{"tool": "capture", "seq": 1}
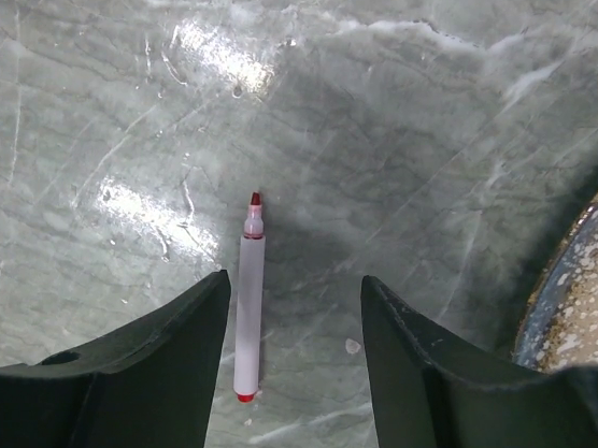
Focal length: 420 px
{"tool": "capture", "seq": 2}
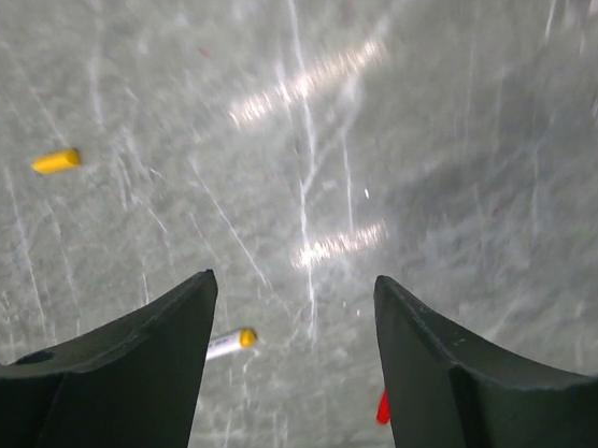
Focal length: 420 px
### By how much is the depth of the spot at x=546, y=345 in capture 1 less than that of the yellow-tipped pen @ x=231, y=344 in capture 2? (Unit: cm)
14.5 cm.

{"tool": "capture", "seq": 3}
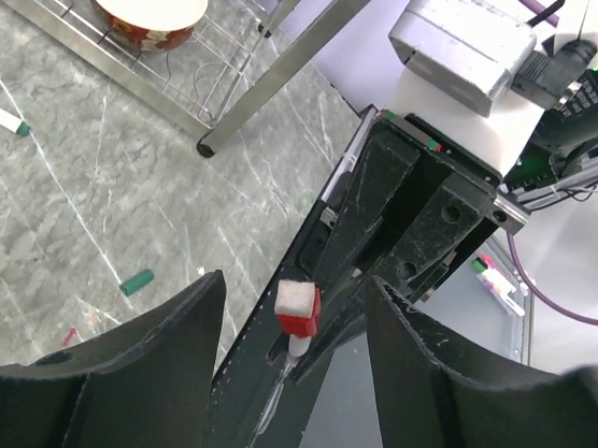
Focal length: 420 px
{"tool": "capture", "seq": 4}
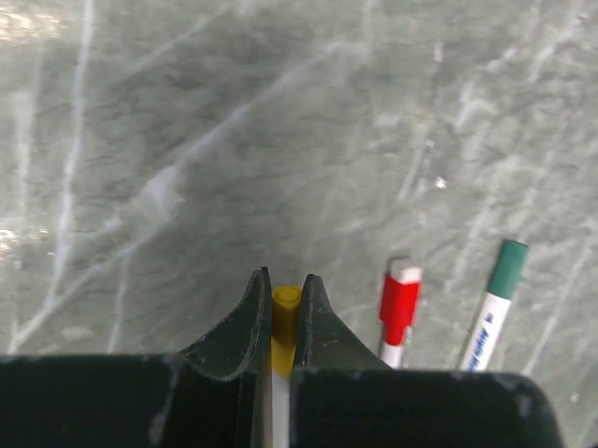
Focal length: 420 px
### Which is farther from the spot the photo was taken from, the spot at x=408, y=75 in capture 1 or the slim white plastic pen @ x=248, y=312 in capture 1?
The slim white plastic pen @ x=248, y=312 in capture 1.

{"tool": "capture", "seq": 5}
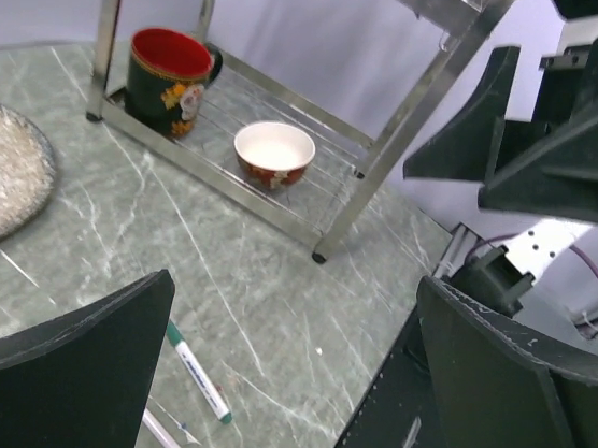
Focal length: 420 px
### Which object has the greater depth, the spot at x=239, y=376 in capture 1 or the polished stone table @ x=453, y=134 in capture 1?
The spot at x=239, y=376 in capture 1.

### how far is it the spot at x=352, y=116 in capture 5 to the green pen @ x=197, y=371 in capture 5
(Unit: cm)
61.8 cm.

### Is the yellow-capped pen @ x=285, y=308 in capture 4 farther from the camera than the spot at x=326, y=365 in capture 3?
No.

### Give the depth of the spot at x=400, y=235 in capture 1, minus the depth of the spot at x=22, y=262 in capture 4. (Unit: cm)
3.1 cm.

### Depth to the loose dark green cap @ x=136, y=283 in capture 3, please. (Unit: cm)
39.3 cm.

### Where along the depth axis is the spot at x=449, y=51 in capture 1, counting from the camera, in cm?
14.3 cm.

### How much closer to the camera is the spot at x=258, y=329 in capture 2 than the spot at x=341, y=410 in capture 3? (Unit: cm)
18.8 cm.

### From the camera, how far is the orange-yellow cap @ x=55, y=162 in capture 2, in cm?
29.6 cm.

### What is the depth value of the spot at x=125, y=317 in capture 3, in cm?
38.3 cm.

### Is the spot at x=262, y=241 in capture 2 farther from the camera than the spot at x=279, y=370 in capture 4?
Yes.

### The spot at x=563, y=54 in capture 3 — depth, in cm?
12.9 cm.

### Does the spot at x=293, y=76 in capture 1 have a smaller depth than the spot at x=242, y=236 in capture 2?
Yes.

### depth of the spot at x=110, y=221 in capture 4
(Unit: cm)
13.7 cm.

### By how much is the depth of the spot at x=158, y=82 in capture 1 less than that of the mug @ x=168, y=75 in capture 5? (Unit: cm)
39.3 cm.

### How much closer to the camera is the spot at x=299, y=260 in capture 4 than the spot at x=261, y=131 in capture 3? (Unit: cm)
40.4 cm.

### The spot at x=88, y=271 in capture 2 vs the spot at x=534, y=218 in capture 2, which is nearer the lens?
The spot at x=534, y=218 in capture 2.

